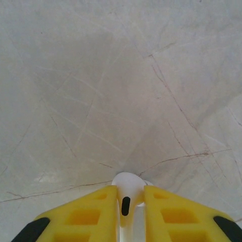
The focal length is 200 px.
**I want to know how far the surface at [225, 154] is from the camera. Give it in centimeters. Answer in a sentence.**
As far as I can tell, the surface at [225, 154] is 10.4 cm from the camera.

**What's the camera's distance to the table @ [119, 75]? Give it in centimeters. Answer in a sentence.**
The depth of the table @ [119, 75] is 8.8 cm.

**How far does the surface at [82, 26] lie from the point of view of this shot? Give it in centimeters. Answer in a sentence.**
In camera coordinates, the surface at [82, 26] has a depth of 8.1 cm.

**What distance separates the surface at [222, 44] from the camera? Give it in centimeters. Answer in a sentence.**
Along the camera's viewing axis, the surface at [222, 44] is 8.8 cm out.

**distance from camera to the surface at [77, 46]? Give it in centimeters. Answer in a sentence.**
Relative to the camera, the surface at [77, 46] sits at a depth of 8.3 cm.

